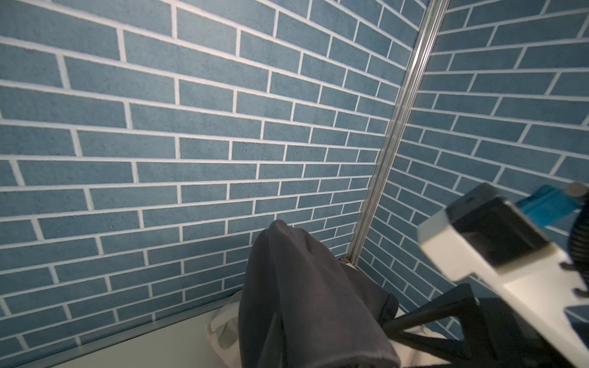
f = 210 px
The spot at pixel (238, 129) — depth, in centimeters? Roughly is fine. 39 cm
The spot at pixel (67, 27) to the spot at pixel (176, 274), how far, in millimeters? 397 mm
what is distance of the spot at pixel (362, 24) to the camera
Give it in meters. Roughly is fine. 0.44 m
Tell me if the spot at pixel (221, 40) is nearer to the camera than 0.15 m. no
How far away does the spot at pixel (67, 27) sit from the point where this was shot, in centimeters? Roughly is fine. 23 cm
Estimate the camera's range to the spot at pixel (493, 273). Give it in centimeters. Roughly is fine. 10 cm
